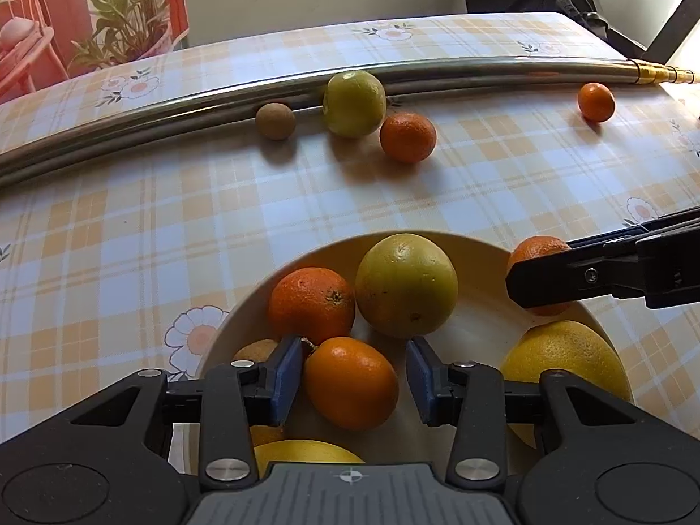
Tearing strips off a print of this image starting at its top, which of the small orange at 350,383 or the brown round fruit at 275,121 is torn away first? -> The brown round fruit.
If the camera moved only as far as the green citrus at 355,103 is away, would it still fall short of the small orange at 350,383? -> No.
